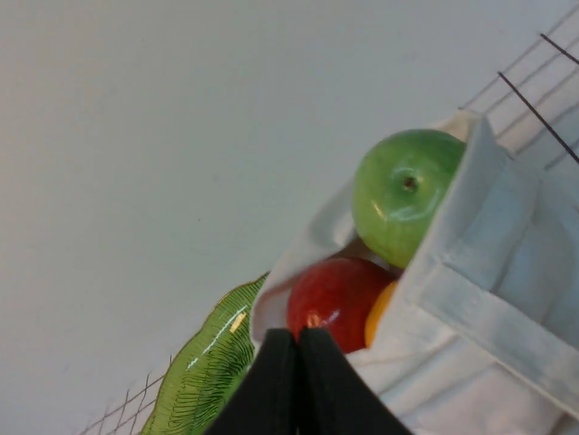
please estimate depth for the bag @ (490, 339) 27.7 cm.
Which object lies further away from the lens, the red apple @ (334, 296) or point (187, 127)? Point (187, 127).
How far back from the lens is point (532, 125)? 43.7 cm.
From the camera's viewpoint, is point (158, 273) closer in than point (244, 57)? No.
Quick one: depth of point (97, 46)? 50.9 cm.
